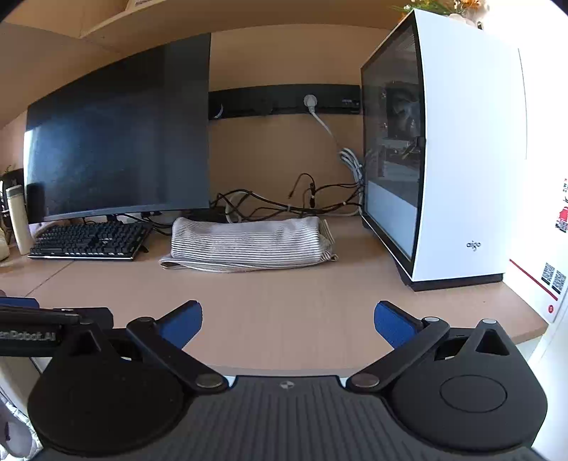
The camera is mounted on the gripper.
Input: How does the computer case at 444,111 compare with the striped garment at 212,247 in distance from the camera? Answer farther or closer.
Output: closer
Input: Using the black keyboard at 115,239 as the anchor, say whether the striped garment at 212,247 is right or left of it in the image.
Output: right
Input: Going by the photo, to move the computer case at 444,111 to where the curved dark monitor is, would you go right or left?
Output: left
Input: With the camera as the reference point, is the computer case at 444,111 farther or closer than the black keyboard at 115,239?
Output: closer
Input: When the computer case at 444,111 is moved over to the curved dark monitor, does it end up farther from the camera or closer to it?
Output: farther
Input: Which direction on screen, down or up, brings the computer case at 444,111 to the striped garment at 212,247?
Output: down
